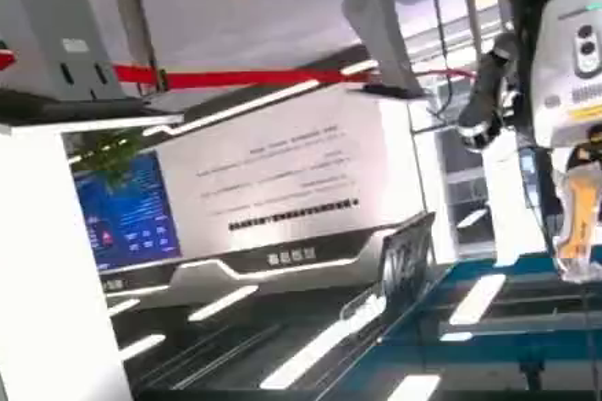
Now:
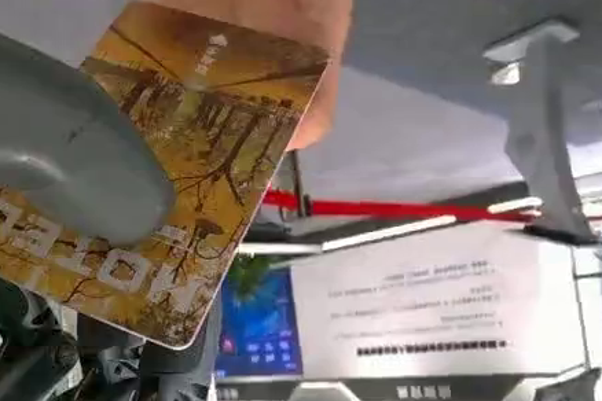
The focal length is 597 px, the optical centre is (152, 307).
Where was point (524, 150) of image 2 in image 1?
[359, 8]
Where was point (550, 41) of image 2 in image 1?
out of view
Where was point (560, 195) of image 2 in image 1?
[390, 50]
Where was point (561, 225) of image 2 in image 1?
[393, 81]
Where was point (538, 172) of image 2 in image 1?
[371, 28]
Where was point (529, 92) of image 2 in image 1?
out of view
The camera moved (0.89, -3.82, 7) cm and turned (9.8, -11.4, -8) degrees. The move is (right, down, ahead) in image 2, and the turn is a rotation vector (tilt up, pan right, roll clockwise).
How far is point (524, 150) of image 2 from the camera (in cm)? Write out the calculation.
In image 1: (359, 8)
Lens distortion: small
Corrected for the turn = (359, 8) rotated by (-9.8, 11.4, 8) degrees = (520, 144)
Shift in y = 144 - 150 = -6 px, too small to triangulate
Depth: about 288.0 cm
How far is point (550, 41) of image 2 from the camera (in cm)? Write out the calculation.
In image 1: out of view, so can't triangulate
Depth: about 283.3 cm
